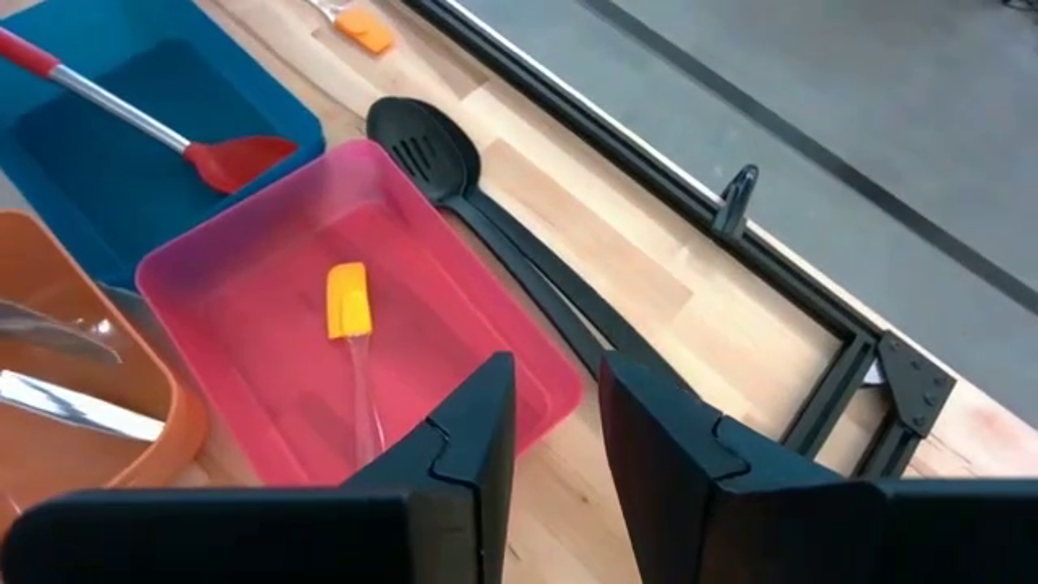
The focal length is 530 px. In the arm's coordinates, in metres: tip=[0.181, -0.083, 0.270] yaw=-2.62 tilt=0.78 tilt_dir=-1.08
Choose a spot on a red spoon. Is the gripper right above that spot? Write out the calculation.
Red spoon: pixel (232, 161)
Spot straight below the gripper: (518, 478)
Offset right in the picture ≈ -0.235 m
Offset up in the picture ≈ 0.241 m
Picture right, in the arm's axes = (cos(yaw), sin(yaw)) = (cos(-2.62), sin(-2.62)) = (-0.867, -0.498)
Picture up, in the arm's axes = (-sin(yaw), cos(yaw)) = (0.498, -0.867)
Move = offset right × picture right + offset up × picture up = -0.235 × (-0.867, -0.498) + 0.241 × (0.498, -0.867) = (0.324, -0.092) m
Goal = tip + move = (0.181, -0.083) + (0.324, -0.092) = (0.505, -0.175) m
Length of the move = √(0.324² + (-0.092)²) = 0.337 m
Lined up (within 0.02 m)? 0.337 ≥ 0.02, so no
